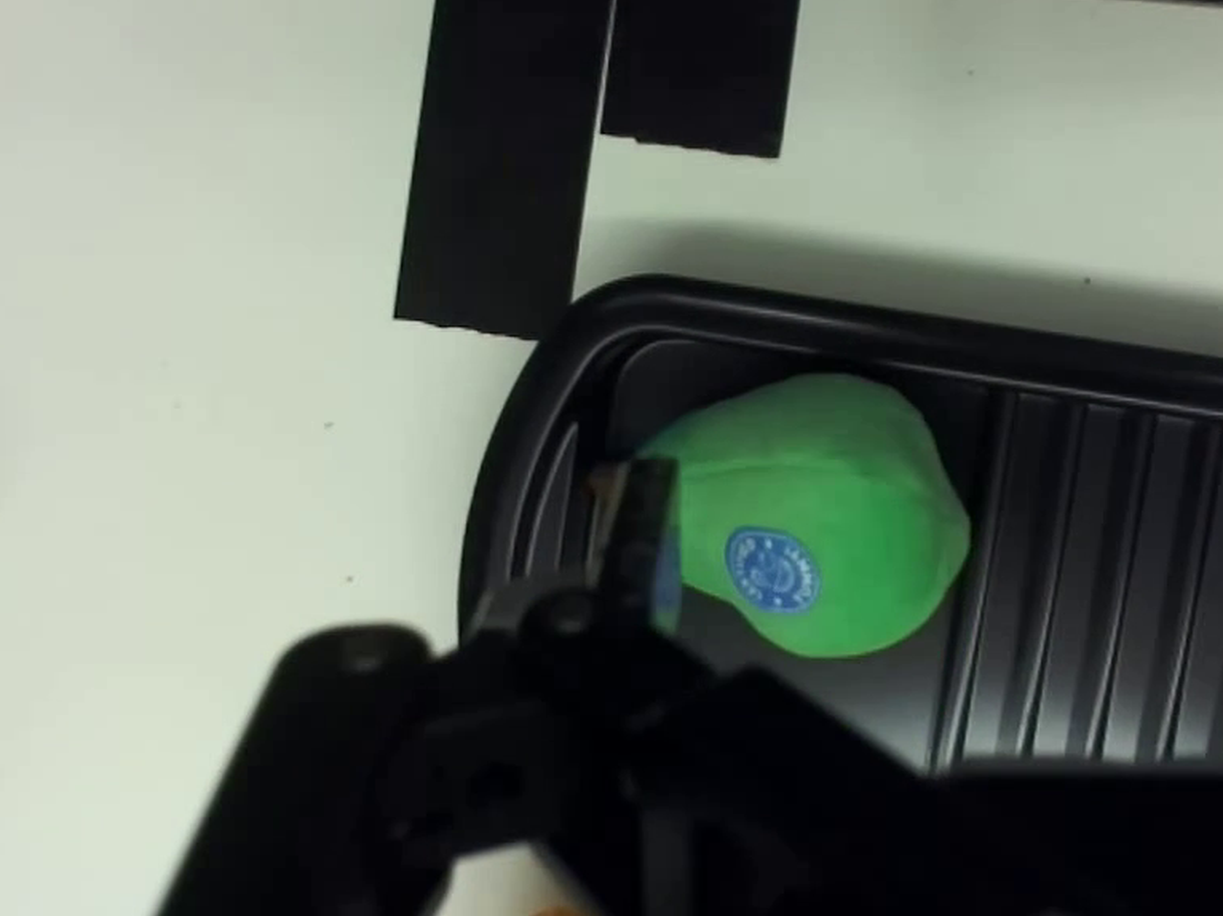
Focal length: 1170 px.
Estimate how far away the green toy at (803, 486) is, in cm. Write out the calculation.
Actual size: about 6.7 cm
Opposite edges: (769, 385), (862, 655)
Size in pixels = sqrt((862 - 769)^2 + (655 - 385)^2) = 286 px
Depth = focal length * actual size / size in pixels = 1170 * 6.7 / 286 = 27.4 cm
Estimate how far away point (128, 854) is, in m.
0.34
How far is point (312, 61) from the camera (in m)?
0.33
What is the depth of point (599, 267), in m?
0.32
